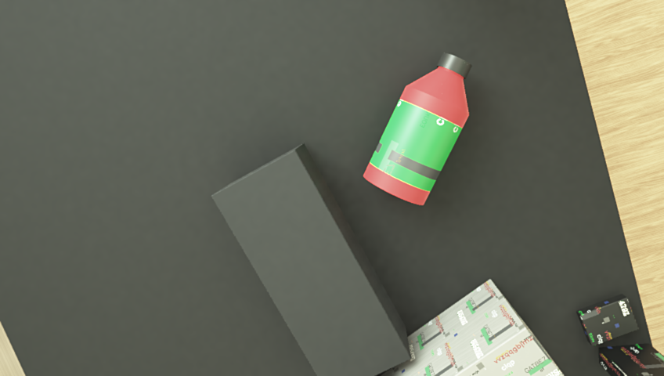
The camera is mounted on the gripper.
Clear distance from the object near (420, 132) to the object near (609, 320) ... 21.4 centimeters
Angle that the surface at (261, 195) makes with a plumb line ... 90 deg
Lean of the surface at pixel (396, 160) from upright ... 65 deg
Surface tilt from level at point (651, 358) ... 90 deg
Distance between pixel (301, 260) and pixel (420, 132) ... 16.3 centimeters
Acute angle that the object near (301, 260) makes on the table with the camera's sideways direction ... 61 deg
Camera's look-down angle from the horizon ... 80 deg
